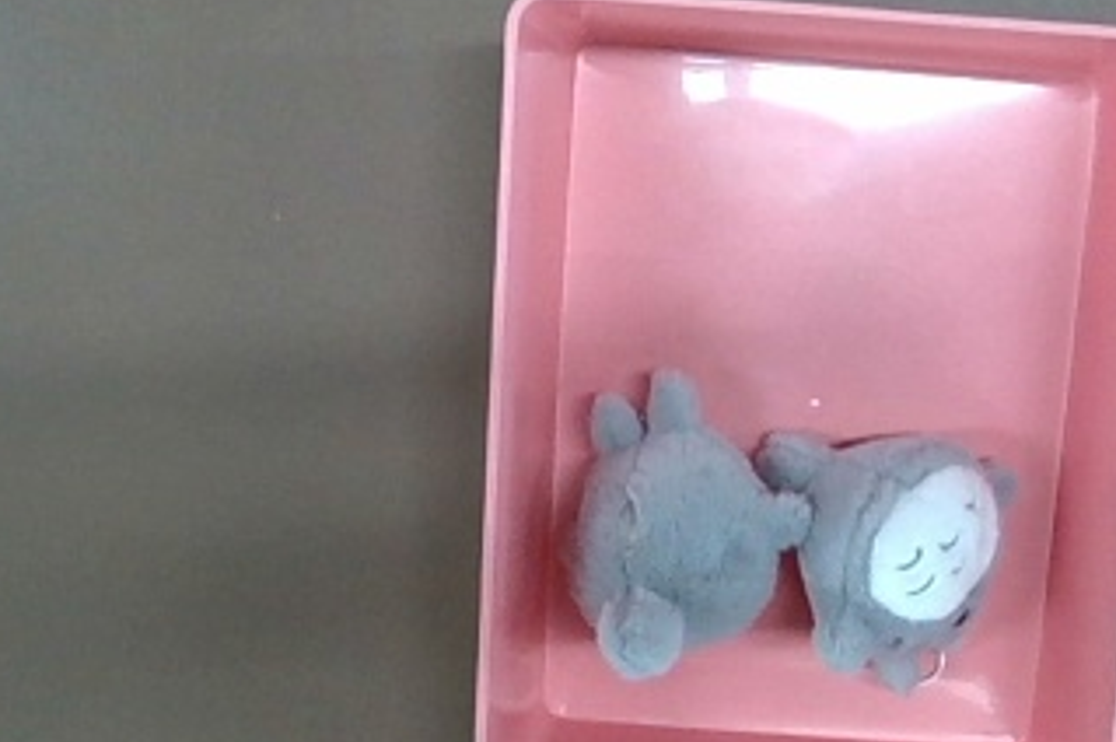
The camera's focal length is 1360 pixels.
1. Does the pale grey plush toy at pixel x=680, y=530 fit in 3.6 cm of space side to side?
Nope
2. depth from camera for the pale grey plush toy at pixel x=680, y=530
The depth is 53 cm.
3. For this image, determine the depth of the pink rectangular plastic bin.
Roughly 57 cm from the viewpoint.
